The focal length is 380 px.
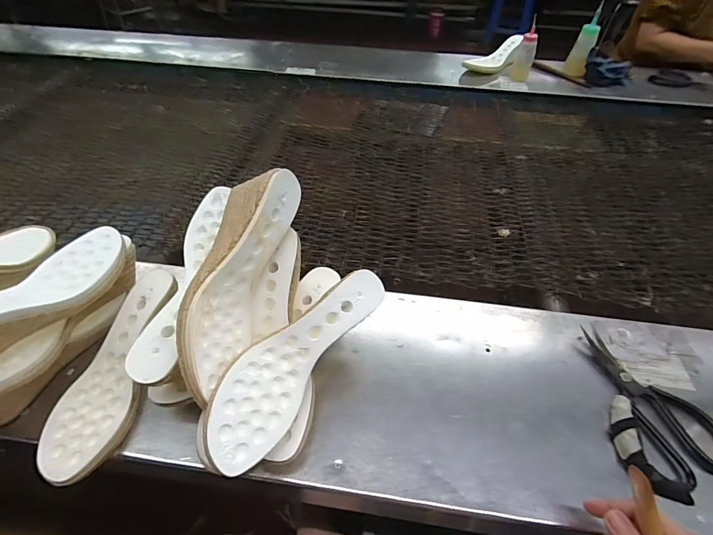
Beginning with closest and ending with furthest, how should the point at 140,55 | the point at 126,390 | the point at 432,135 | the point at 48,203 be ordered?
1. the point at 126,390
2. the point at 48,203
3. the point at 432,135
4. the point at 140,55

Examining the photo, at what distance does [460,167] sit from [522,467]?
60.1cm

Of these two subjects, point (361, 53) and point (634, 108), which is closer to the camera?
point (634, 108)

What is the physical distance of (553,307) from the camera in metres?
0.58

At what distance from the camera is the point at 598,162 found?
849 mm

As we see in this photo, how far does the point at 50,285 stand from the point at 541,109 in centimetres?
110.5

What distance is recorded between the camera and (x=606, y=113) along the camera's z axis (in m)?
1.00

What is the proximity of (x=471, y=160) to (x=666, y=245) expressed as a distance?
395 millimetres

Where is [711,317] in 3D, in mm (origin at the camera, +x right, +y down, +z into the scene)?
(544, 76, 578)

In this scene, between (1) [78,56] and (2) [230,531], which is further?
(1) [78,56]

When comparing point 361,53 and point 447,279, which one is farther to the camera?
point 361,53

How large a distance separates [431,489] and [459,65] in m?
1.16

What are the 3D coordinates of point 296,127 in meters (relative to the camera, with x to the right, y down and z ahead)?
(-0.146, -0.341, 0.929)

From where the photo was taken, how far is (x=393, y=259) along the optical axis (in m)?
0.64

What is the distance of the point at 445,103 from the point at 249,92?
1.780 feet

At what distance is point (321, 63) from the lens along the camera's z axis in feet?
3.73

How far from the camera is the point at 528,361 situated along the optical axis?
18.87 inches

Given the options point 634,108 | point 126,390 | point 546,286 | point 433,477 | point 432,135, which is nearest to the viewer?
point 433,477

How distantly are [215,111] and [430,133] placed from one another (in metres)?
0.55

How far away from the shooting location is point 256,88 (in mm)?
1076

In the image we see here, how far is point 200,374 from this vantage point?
1.152 feet

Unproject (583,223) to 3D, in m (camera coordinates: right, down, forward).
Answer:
(0.420, -0.083, 0.701)

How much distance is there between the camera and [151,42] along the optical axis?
1241 millimetres
